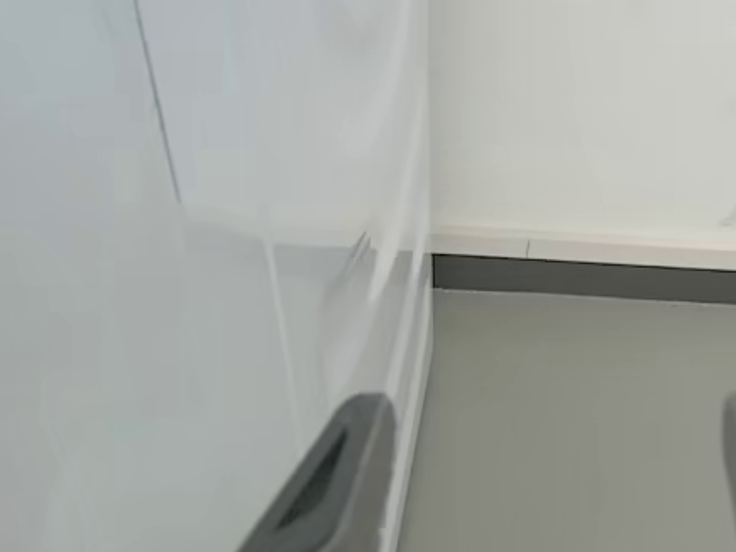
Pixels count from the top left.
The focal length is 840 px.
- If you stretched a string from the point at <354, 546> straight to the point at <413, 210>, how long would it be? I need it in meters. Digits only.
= 0.565
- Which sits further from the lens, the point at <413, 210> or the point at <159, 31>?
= point at <413, 210>
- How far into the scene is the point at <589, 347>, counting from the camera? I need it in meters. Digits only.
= 0.814
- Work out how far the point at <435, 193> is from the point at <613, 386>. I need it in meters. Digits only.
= 0.266
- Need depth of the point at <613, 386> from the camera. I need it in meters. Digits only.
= 0.762
